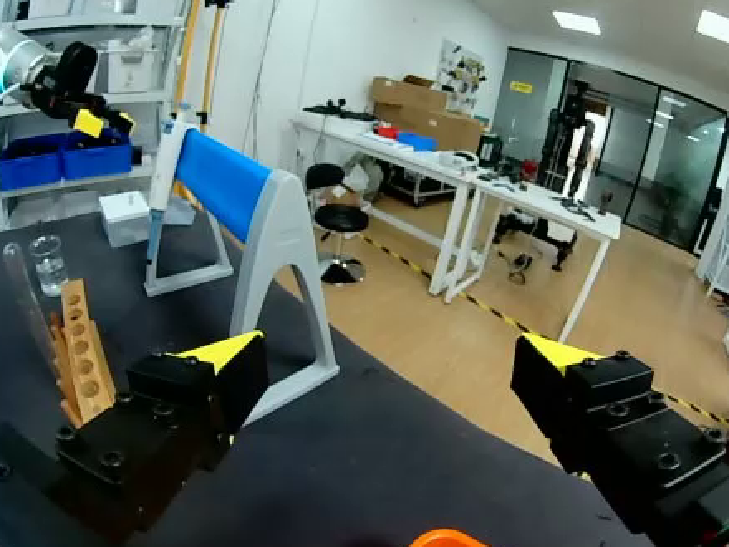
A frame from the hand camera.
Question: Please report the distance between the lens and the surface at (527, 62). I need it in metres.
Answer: The depth is 4.56 meters.

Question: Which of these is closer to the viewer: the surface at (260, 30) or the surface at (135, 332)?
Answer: Going with the surface at (135, 332).

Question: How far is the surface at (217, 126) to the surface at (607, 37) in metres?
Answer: Roughly 4.81 meters.

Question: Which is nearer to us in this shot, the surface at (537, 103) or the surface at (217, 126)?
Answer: the surface at (217, 126)

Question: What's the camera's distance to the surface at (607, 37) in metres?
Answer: 2.98 meters or so.

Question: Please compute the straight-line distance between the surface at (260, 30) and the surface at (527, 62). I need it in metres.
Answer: ~4.61 meters

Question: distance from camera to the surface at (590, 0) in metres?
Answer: Depth: 2.19 meters.

